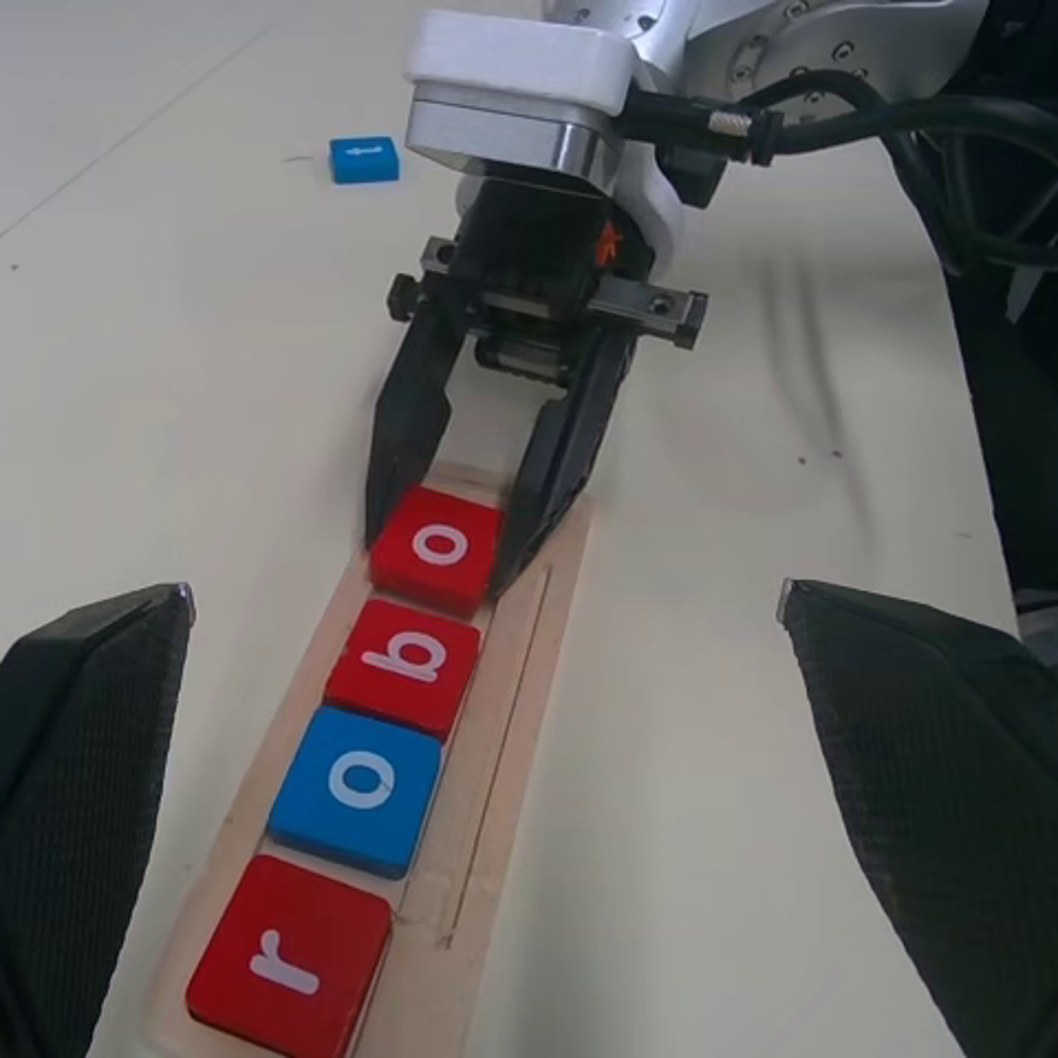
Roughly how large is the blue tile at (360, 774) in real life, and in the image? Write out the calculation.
Physical span ≈ 3.2 cm
Opposite edges: (334, 858), (378, 722)
Span in pixels = sqrt((378 - 334)^2 + (858 - 722)^2) = 143 px
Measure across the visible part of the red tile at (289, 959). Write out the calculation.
Physical span ≈ 3.1 cm
Opposite edges: (217, 932), (366, 989)
Span in pixels = sqrt((366 - 217)^2 + (989 - 932)^2) = 160 px
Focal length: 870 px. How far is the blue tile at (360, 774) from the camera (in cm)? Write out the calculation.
Depth = focal length * physical span / span in pixels = 870 * 3.2 / 143 = 19.5 cm
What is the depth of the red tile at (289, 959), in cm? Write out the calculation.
Depth = focal length * physical span / span in pixels = 870 * 3.1 / 160 = 16.9 cm
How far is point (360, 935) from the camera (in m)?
0.171
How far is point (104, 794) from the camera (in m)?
0.076
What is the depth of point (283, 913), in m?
0.173
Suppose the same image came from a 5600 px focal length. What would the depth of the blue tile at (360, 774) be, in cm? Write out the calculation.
Depth = focal length * physical span / span in pixels = 5600 * 3.2 / 143 = 125.3 cm
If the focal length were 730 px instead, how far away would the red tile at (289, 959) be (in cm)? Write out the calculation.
Depth = focal length * physical span / span in pixels = 730 * 3.1 / 160 = 14.1 cm
